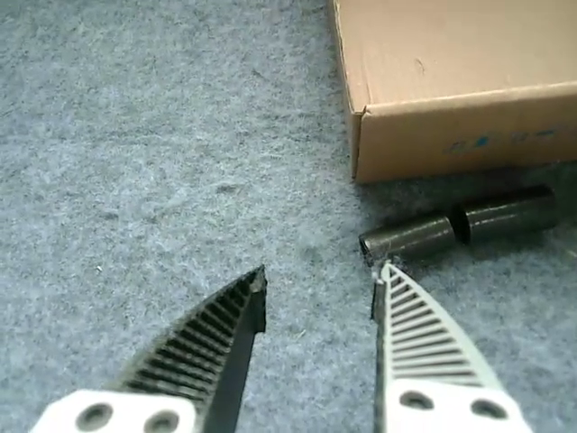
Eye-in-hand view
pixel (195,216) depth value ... 19.1 centimetres
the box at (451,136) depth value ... 14.6 centimetres
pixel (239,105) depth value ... 21.1 centimetres
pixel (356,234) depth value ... 17.5 centimetres
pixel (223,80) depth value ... 21.9 centimetres
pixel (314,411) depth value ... 15.2 centimetres
